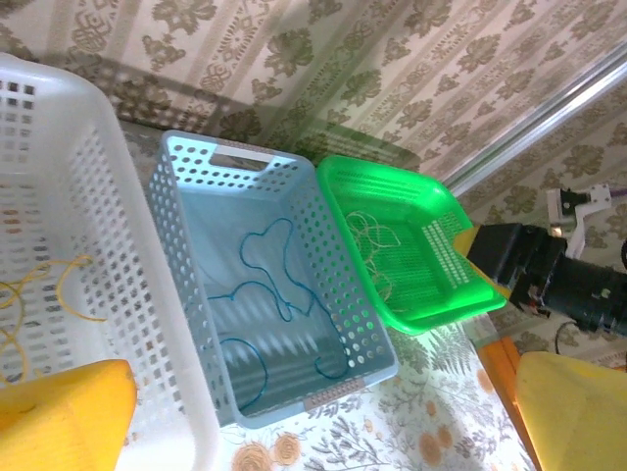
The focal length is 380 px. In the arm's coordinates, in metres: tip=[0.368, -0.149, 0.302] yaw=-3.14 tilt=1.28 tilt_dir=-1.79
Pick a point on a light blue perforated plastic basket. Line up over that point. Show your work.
Light blue perforated plastic basket: pixel (196, 167)
Spot straight below the gripper: below the picture
Offset right in the picture ≈ -0.013 m
Offset up in the picture ≈ 0.320 m
Picture right, in the arm's axes = (cos(yaw), sin(yaw)) = (cos(-3.14), sin(-3.14)) = (-1.000, -0.002)
Picture up, in the arm's axes = (-sin(yaw), cos(yaw)) = (0.002, -1.000)
Move = offset right · picture right + offset up · picture up = -0.013 · (-1.000, -0.002) + 0.320 · (0.002, -1.000) = (0.014, -0.320) m
Goal = tip + move = (0.368, -0.149) + (0.014, -0.320) = (0.382, -0.469) m
Distance to move = √(0.014² + (-0.320)²) = 0.320 m
Lined up before the move (within 0.02 m)? 0.320 ≥ 0.02, so no
